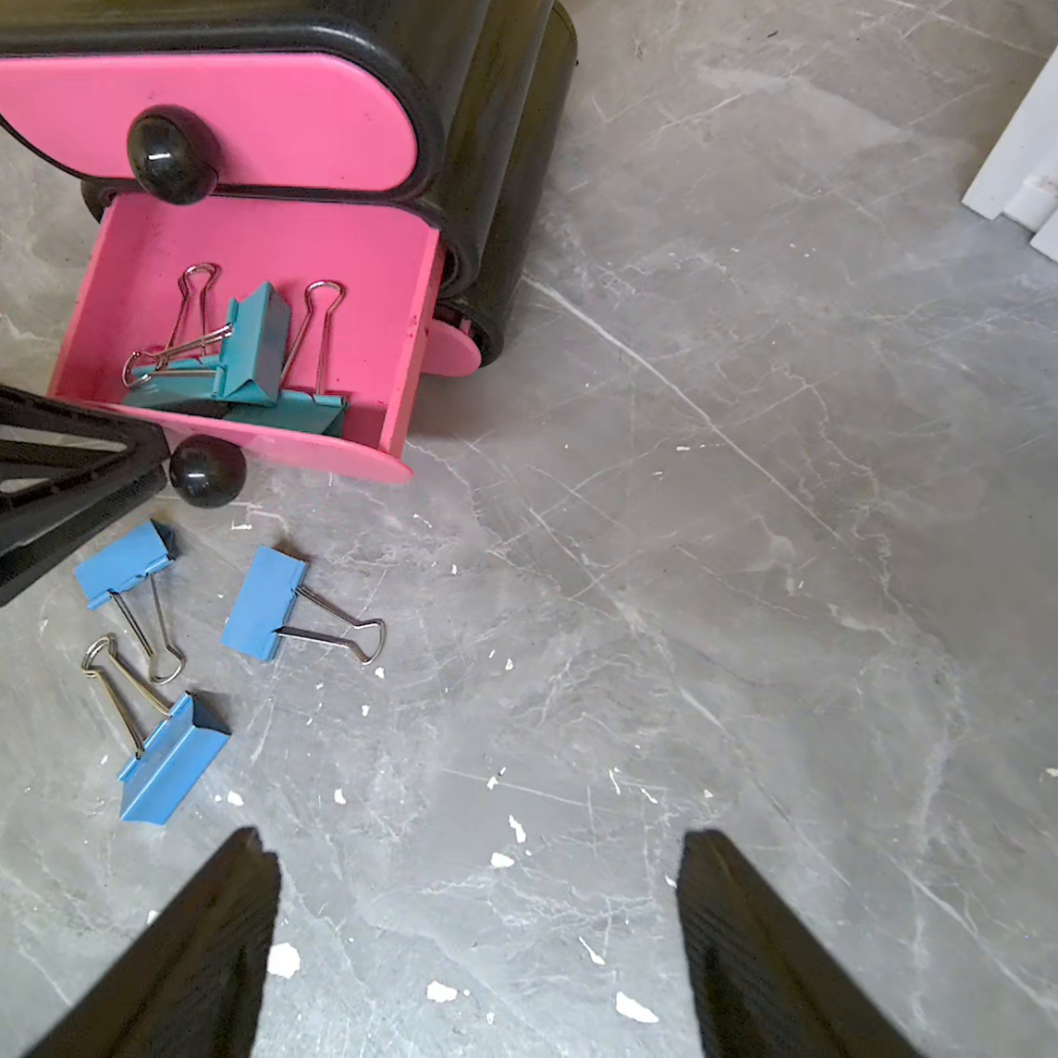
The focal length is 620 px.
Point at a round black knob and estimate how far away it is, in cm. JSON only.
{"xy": [172, 146], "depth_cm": 22.1}
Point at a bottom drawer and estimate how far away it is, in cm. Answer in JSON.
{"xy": [276, 242], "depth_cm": 30.6}
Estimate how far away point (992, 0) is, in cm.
36.1
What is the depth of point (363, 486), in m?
0.345
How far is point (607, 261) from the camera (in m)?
0.358
